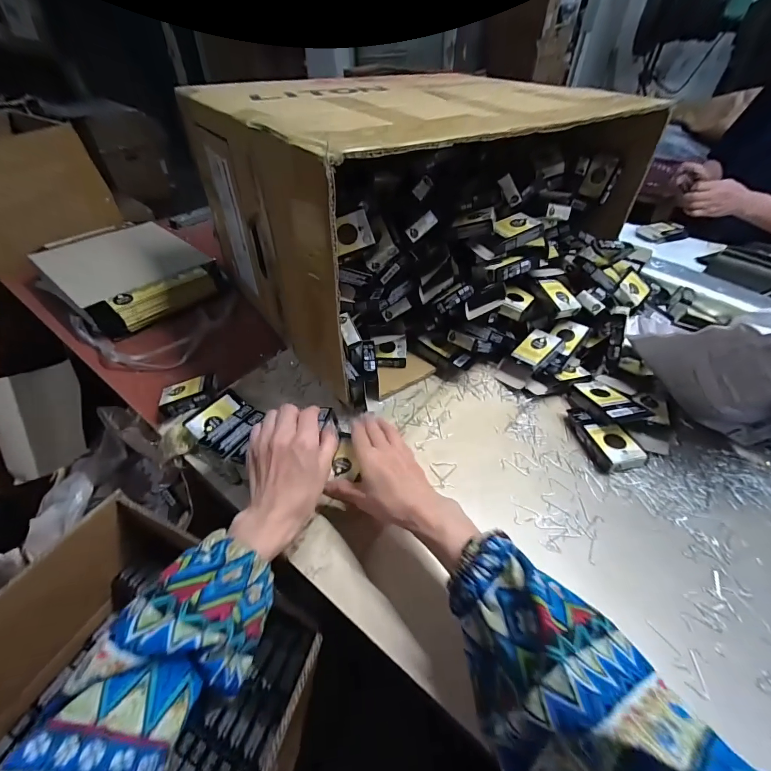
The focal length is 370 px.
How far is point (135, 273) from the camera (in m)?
0.685
